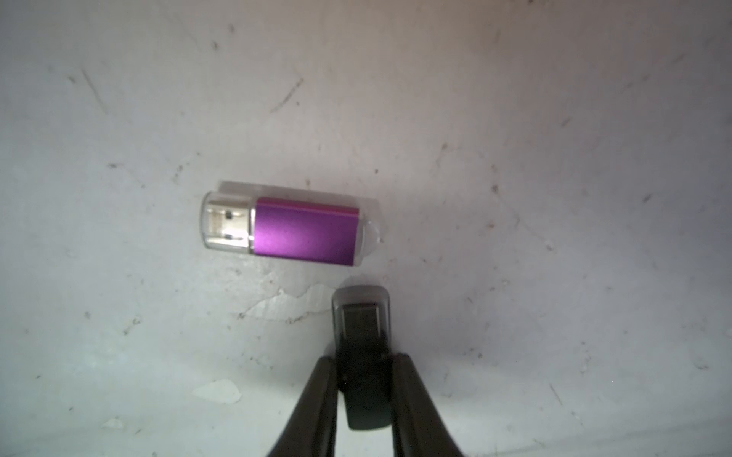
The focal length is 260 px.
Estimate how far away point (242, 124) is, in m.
0.07
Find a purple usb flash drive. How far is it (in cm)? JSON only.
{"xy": [263, 226], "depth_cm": 7.5}
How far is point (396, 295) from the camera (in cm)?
9.1
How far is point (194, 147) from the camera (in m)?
0.08
